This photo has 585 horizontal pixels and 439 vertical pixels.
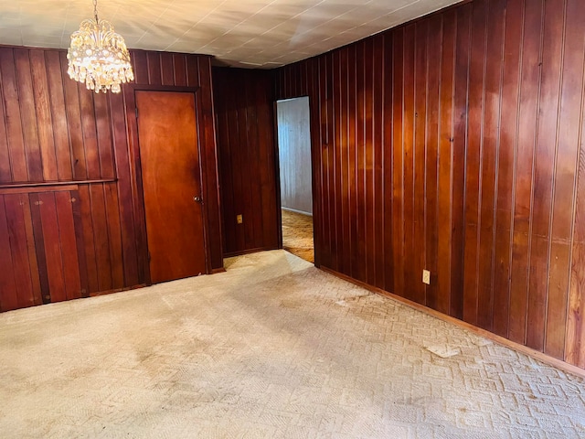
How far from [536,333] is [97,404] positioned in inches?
106

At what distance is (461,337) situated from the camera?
3.03 metres

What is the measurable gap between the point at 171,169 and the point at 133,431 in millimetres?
2795

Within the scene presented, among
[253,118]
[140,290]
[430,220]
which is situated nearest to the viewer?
[430,220]

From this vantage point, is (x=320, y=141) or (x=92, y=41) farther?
(x=320, y=141)

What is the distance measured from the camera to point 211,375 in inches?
104

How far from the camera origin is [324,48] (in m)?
4.17

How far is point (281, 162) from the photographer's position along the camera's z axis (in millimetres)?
9461

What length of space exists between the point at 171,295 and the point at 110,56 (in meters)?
2.35

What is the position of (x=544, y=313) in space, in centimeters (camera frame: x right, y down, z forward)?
(157, 59, 266)

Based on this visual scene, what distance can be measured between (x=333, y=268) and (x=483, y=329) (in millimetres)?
1872

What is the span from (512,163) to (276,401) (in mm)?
2062

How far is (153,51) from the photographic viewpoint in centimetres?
412

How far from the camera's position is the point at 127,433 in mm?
2113

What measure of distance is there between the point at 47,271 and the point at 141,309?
1.02 meters

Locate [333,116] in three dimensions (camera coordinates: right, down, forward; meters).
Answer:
(0.41, -1.05, 4.34)

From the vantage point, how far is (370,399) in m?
2.33

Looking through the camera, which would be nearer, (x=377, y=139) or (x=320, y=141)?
(x=377, y=139)

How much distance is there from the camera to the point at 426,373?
8.45 ft

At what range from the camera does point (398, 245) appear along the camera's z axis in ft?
12.2

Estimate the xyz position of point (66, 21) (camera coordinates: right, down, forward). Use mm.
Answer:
(-1614, -1412, 3035)

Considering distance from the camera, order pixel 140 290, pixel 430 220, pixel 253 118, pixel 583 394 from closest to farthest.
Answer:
1. pixel 583 394
2. pixel 430 220
3. pixel 140 290
4. pixel 253 118
